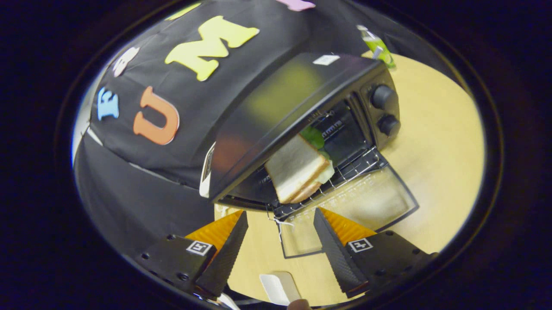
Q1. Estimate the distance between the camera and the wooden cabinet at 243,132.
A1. Can't see any wooden cabinet

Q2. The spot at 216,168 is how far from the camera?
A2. Roughly 242 millimeters

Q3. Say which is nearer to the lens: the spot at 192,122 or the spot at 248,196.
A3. The spot at 248,196

